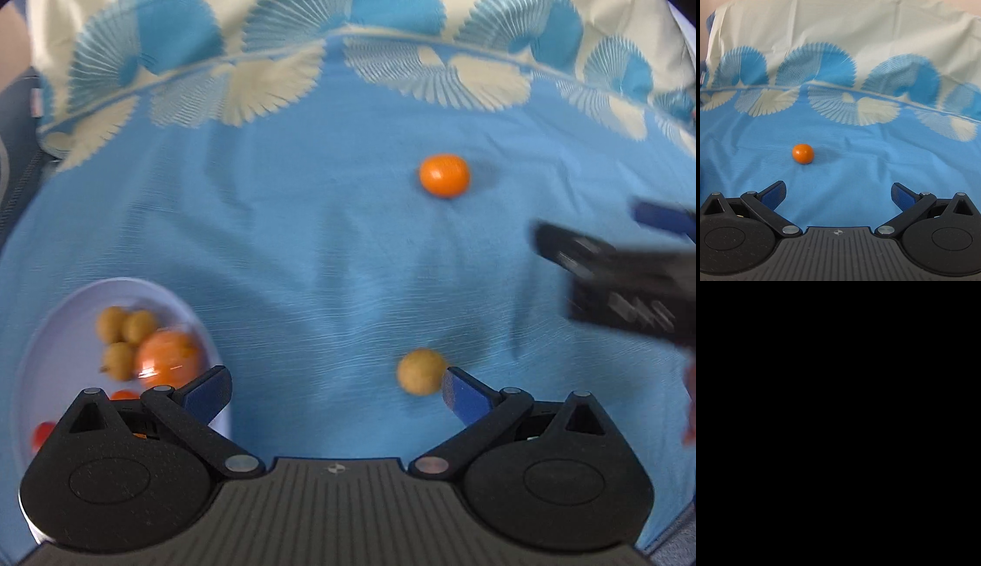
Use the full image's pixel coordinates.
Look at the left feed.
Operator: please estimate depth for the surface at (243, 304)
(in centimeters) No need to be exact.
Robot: About 20 cm.
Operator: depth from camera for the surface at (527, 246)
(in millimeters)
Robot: Somewhere near 217 mm.
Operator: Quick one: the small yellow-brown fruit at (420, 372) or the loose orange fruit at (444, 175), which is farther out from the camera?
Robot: The loose orange fruit, I'd say.
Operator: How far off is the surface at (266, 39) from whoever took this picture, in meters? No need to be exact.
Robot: Estimated at 0.32 m.
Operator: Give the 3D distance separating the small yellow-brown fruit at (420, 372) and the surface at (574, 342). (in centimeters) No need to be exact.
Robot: Around 12 cm, point to point.
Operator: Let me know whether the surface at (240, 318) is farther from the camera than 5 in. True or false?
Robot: true
